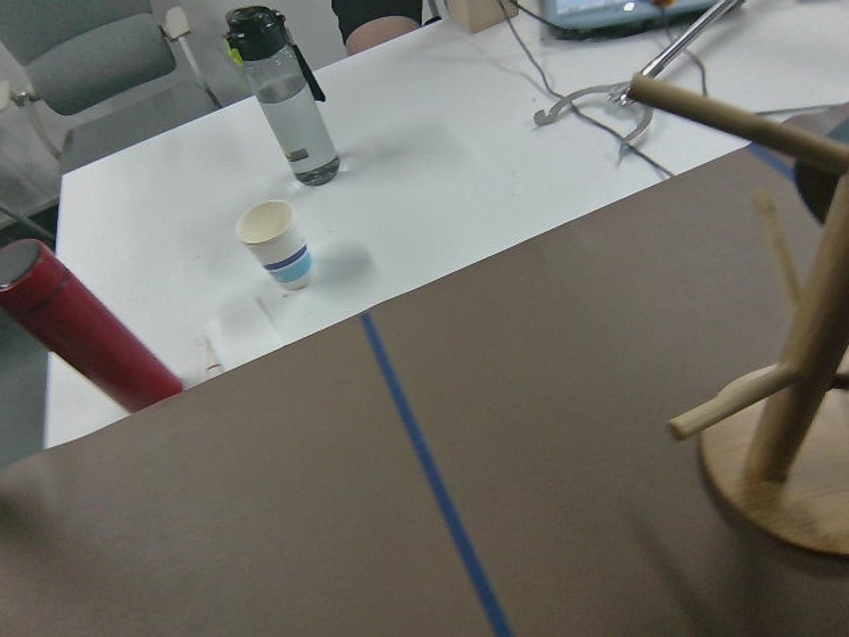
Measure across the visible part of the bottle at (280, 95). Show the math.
True size ~ 6.7 cm
Edge pixels: (261, 105), (308, 82)
Size in the image = sqrt((308 - 261)**2 + (105 - 82)**2) = 52 px
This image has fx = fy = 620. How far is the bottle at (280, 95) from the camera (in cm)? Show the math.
Depth = focal length * true size / size in the image = 620 * 6.7 / 52 = 79.9 cm
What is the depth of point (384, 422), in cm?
48.0
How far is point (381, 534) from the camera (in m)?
0.42
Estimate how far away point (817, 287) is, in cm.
25.1
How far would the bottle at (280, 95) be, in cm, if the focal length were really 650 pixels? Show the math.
Depth = focal length * true size / size in the image = 650 * 6.7 / 52 = 83.8 cm
